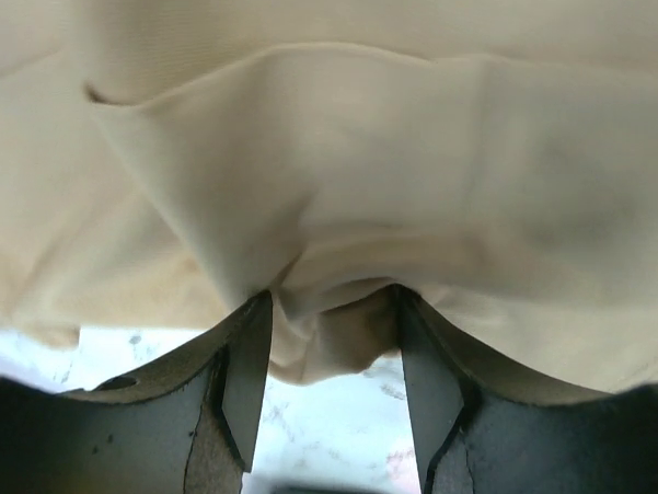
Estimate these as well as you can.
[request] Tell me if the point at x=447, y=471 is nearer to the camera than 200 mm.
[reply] yes
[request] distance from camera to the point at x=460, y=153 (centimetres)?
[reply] Its depth is about 11.0 cm.
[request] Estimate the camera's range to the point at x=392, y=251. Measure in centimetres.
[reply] Estimated at 13.4 cm.
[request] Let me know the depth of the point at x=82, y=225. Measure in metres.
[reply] 0.170 m or so.
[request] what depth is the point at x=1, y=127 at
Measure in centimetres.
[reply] Somewhere near 14.9 cm.
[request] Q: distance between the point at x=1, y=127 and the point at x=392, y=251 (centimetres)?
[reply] 14.0 cm
